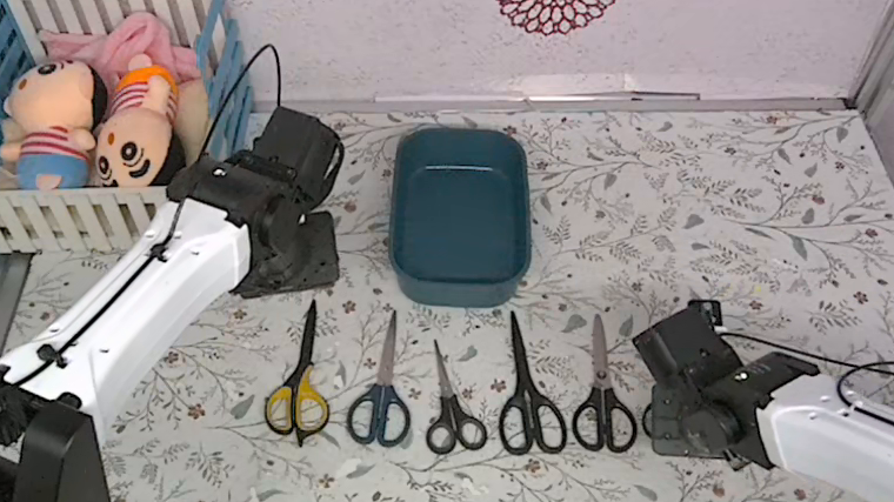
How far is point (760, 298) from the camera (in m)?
1.042
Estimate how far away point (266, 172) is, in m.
0.689
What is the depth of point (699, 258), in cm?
108.3
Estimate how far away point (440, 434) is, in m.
0.933
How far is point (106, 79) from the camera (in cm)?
111.2
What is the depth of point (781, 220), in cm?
112.4
